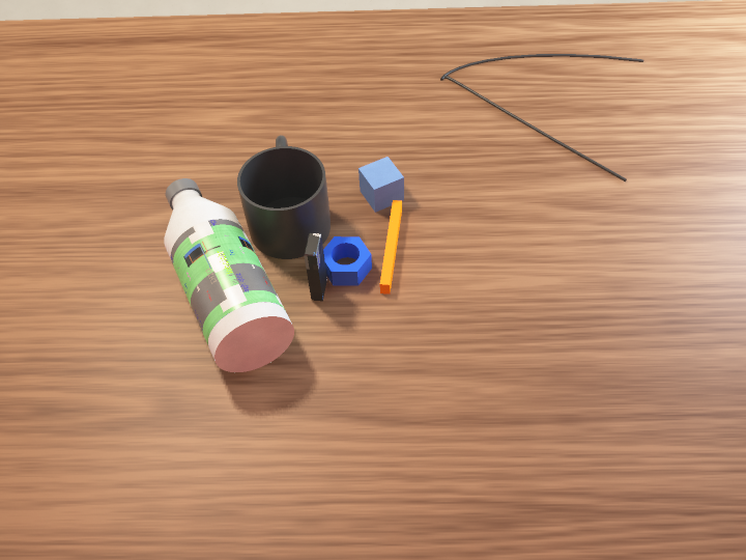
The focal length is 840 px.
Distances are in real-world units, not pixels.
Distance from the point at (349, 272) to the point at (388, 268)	34 mm
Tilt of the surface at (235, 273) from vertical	77°
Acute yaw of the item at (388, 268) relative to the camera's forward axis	10°
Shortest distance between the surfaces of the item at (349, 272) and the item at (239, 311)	53 mm
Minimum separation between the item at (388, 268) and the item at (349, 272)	11 mm
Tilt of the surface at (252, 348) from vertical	0°
